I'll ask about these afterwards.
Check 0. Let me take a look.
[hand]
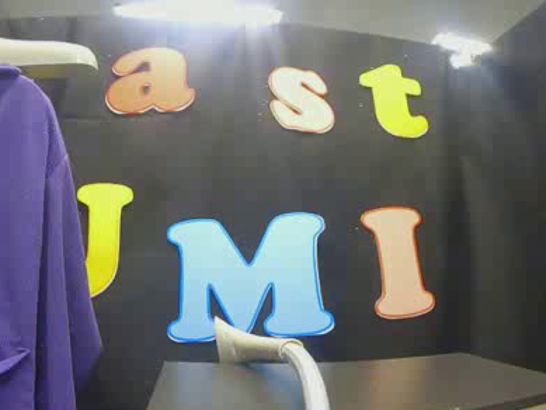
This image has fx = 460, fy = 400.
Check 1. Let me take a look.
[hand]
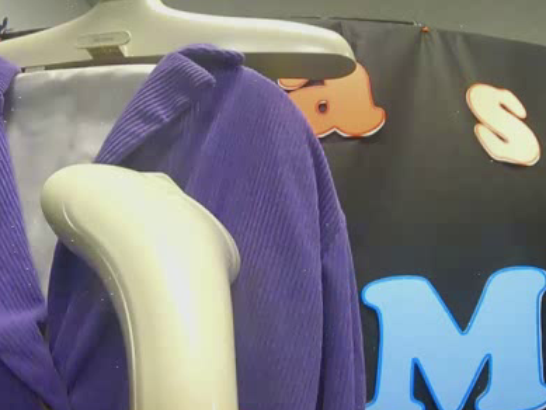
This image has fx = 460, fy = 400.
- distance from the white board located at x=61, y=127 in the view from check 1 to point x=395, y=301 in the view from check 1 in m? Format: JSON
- {"answer_m": 0.654}
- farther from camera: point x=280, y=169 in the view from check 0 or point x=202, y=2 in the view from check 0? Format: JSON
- {"answer": "point x=202, y=2 in the view from check 0"}
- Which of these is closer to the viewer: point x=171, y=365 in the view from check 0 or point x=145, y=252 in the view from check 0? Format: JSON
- {"answer": "point x=171, y=365 in the view from check 0"}
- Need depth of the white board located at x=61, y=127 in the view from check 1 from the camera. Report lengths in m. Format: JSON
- {"answer_m": 0.303}
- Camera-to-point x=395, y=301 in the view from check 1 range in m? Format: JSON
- {"answer_m": 0.777}
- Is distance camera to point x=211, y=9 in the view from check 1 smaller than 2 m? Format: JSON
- {"answer": false}
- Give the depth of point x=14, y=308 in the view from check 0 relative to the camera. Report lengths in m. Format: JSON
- {"answer_m": 0.392}
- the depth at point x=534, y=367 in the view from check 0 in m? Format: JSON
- {"answer_m": 0.831}
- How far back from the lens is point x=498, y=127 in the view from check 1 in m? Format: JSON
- {"answer_m": 0.897}
